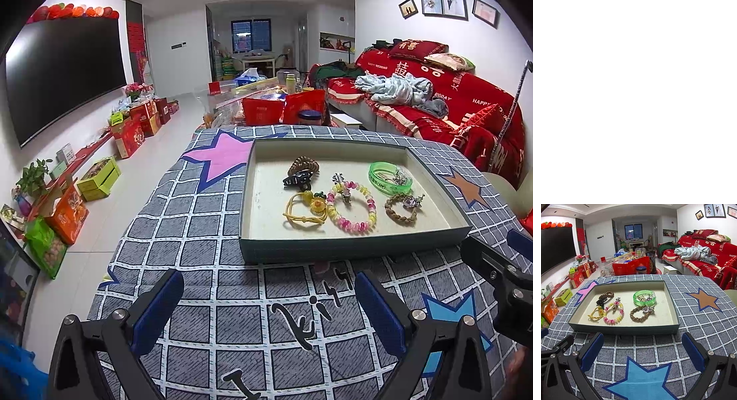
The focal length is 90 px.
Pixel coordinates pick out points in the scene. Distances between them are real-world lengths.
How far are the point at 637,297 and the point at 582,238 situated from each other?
3.900m

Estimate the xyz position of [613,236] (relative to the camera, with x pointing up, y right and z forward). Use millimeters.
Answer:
(3267, -1293, 3621)

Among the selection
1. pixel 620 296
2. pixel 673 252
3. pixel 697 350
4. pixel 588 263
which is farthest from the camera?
pixel 588 263

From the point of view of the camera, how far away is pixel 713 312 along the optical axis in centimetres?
22.8

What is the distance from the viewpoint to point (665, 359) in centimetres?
14.9

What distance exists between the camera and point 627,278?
18.37 inches

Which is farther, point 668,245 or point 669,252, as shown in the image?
point 668,245

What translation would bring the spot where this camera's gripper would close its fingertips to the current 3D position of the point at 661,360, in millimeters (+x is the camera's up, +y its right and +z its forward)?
(-69, 37, 21)

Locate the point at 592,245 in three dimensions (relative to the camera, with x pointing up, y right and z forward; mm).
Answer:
(2867, -2331, 3622)

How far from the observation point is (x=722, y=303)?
0.257 m

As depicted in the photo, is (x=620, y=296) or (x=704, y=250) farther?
(x=704, y=250)

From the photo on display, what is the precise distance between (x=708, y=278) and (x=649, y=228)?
19.854 ft

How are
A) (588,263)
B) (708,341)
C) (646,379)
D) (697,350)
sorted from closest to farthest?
(697,350)
(646,379)
(708,341)
(588,263)

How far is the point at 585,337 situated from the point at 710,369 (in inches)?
10.14

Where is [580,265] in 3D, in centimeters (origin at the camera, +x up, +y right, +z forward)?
(102.0, -160.7, 203.5)

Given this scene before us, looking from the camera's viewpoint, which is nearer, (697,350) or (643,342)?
(697,350)

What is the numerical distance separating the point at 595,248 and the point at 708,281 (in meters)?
4.952

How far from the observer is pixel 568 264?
78.11 inches

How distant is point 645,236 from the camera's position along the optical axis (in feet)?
15.811

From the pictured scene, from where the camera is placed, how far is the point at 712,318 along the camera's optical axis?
20.8cm

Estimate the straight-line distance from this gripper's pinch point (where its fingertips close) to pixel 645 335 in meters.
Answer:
0.077

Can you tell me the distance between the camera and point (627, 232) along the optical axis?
4663 mm

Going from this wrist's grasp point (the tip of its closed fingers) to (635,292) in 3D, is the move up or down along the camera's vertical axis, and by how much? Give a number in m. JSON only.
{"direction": "up", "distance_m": 0.074}

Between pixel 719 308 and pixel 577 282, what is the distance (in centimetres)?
246.3

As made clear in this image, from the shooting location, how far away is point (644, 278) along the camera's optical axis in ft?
1.481

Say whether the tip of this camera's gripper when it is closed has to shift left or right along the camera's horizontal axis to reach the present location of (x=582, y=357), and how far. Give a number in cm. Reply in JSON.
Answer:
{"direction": "left", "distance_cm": 5.6}
